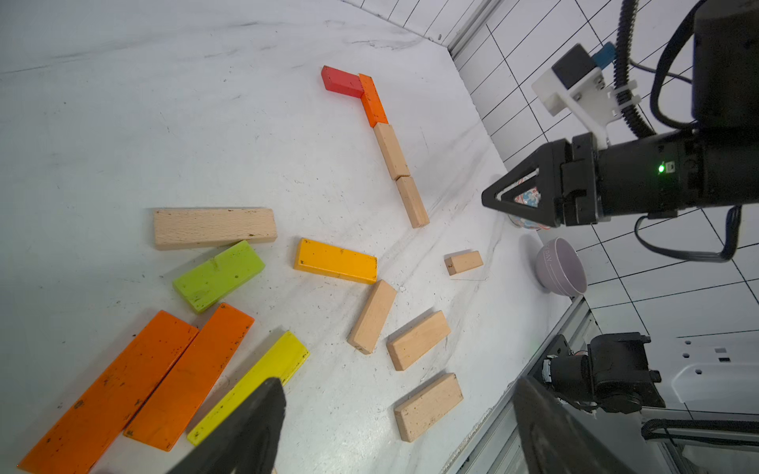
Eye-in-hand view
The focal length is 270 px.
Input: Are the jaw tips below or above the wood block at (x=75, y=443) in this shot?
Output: above
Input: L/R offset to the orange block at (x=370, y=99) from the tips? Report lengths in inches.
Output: 1.4 in left
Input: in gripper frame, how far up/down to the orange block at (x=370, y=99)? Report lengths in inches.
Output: 3.2 in up
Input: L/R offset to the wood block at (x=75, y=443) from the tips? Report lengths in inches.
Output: 7.0 in left
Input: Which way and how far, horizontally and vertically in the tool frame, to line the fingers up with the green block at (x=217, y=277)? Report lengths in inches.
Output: 5.6 in left and 1.5 in down
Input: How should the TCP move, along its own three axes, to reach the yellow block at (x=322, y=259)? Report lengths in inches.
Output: 2.8 in left, 2.2 in down and 6.9 in forward
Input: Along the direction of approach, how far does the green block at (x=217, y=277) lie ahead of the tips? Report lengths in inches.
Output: 4.7 in
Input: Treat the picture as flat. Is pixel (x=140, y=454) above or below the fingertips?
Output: below
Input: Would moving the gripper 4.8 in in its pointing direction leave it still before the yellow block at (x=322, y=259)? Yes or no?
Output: yes
